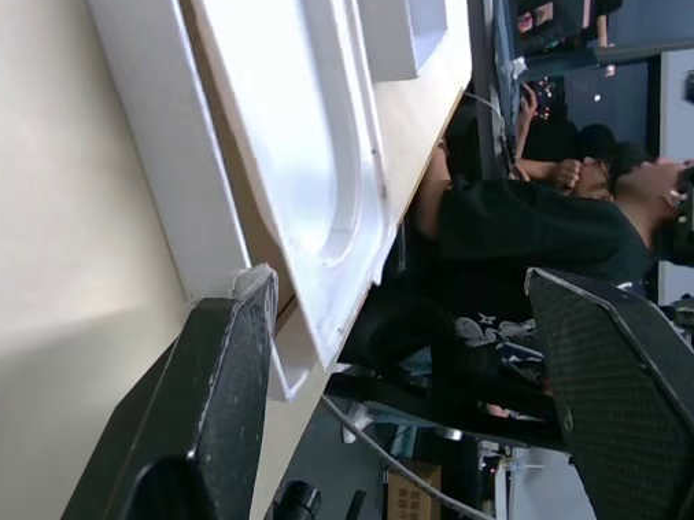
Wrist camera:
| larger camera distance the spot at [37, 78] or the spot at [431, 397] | spot at [431, 397] |
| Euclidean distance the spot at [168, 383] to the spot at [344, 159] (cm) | 16.3 |
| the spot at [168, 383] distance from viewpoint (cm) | 6.6 |
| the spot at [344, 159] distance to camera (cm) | 21.8 |
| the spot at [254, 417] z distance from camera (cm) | 8.2 |
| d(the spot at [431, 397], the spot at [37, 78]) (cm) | 92.6 |
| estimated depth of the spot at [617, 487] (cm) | 7.2 |
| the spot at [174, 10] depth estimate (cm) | 10.4 |
